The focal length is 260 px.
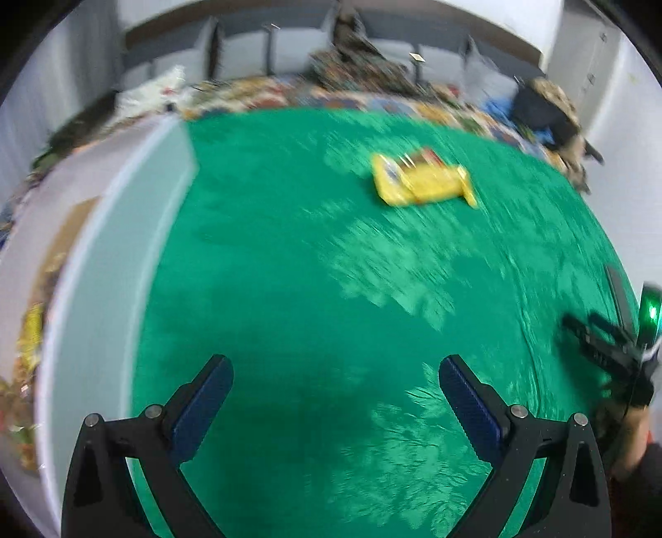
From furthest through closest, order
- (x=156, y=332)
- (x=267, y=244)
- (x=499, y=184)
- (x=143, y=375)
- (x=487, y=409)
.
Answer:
(x=499, y=184), (x=267, y=244), (x=156, y=332), (x=143, y=375), (x=487, y=409)

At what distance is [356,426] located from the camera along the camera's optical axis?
0.170 meters

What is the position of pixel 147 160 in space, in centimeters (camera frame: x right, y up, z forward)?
(-20.1, 13.3, 19.8)

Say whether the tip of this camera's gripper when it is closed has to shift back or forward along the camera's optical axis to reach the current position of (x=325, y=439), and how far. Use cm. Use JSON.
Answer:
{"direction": "forward", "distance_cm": 3.2}

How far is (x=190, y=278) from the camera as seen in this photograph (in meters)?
0.227

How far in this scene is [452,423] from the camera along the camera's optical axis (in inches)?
6.67

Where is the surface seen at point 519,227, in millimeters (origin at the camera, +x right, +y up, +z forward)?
(279, 84, 302)

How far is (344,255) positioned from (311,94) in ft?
2.498

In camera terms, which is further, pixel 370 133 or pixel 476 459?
pixel 370 133

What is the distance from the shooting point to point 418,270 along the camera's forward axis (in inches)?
9.71

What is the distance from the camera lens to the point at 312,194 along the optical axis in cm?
29.7

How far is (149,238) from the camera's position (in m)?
0.226

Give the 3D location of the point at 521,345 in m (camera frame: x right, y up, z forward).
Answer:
(0.196, -0.064, 0.206)

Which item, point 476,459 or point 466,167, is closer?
point 476,459

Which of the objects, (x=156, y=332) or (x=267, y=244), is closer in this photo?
(x=156, y=332)

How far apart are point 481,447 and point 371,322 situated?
0.156 metres

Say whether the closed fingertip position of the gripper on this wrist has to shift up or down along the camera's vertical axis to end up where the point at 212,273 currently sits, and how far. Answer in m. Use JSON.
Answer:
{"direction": "up", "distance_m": 0.044}

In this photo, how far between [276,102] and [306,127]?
0.406 m

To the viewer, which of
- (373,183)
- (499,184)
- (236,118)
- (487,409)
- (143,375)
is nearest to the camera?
(487,409)

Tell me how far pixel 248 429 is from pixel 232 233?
0.645 ft

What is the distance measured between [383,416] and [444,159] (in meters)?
0.409

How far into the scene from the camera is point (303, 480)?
0.473 feet

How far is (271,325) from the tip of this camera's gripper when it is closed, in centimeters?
9.4

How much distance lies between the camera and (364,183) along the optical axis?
0.316m

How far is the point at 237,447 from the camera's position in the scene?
154 millimetres

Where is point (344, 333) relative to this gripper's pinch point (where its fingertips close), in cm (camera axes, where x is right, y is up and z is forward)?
(1.0, -0.6, 7.8)

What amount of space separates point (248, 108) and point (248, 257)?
2.211 feet
